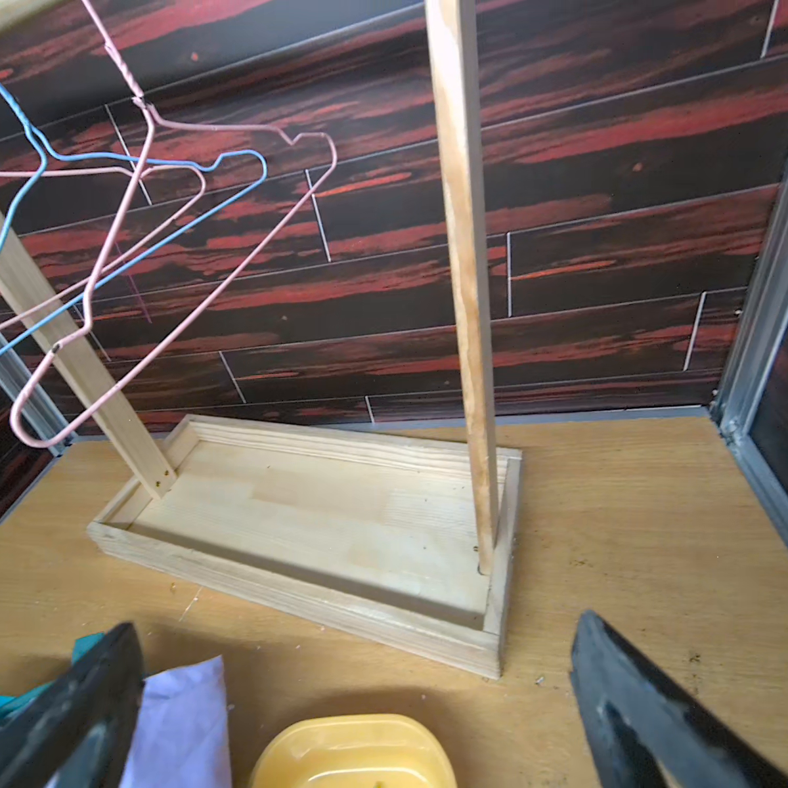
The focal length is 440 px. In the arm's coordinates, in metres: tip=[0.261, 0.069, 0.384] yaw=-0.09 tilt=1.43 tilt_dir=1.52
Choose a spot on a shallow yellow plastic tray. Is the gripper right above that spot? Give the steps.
Shallow yellow plastic tray: pixel (362, 750)
Where the gripper would land: below the image
Offset right in the image ≈ -0.068 m
Offset up in the image ≈ 0.096 m
Image right, in the arm's axes = (cos(yaw), sin(yaw)) = (cos(-0.09), sin(-0.09)) = (0.996, -0.090)
Image up, in the arm's axes = (-sin(yaw), cos(yaw)) = (0.090, 0.996)
Move = offset right * image right + offset up * image up = -0.068 * (0.996, -0.090) + 0.096 * (0.090, 0.996) = (-0.059, 0.102) m
Target = tip + move = (0.261, 0.069) + (-0.059, 0.102) = (0.202, 0.171) m
Distance to move = sqrt((-0.059)^2 + 0.102^2) = 0.118 m
Lined up (within 0.02 m)? 0.118 >= 0.02, so no
